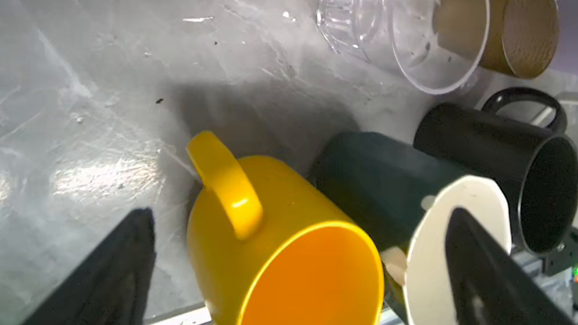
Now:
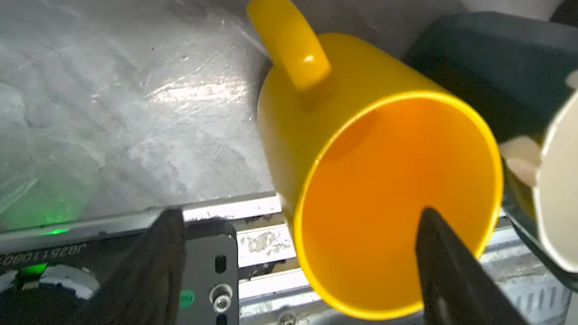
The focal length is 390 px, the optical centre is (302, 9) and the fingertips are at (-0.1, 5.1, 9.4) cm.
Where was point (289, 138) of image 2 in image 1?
[224, 271]
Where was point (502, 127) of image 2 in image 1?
[382, 238]
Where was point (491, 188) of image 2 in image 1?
[376, 292]
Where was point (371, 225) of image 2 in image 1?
out of view
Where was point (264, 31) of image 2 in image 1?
[202, 169]
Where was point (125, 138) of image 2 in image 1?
[54, 272]
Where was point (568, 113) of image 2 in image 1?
[423, 228]
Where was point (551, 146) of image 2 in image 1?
[412, 254]
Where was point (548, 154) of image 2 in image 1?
[411, 260]
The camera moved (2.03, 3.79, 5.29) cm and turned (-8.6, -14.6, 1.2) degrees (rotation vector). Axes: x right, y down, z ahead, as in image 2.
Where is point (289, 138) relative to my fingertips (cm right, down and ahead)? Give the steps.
In image 1: (224, 271)
Lens distortion: small, but non-square pixels can throw off triangulation
Depth by eye ≈ 14.1 cm
Right of the camera ≈ -0.5 cm
Down from the camera ≈ 4.4 cm
Offset = (right, down, depth) - fingertips = (-0.5, 4.4, 14.1) - (-0.1, 5.1, 9.4) = (-0.4, -0.7, 4.7) cm
If I closed now, would that point be between the fingertips? no
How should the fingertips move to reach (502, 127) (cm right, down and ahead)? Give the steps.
In image 1: (382, 238)
Lens distortion: small, but non-square pixels can throw off triangulation
Depth by eye ≈ 14.8 cm
Right of the camera ≈ 7.6 cm
Down from the camera ≈ 4.2 cm
Offset = (right, down, depth) - fingertips = (7.6, 4.2, 14.8) - (-0.1, 5.1, 9.4) = (7.7, -0.9, 5.4) cm
If I closed now, would that point be between the fingertips? no
